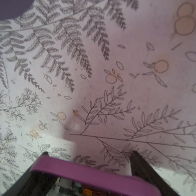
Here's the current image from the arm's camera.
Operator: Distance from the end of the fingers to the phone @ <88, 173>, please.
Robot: My estimate: 4.2 cm.
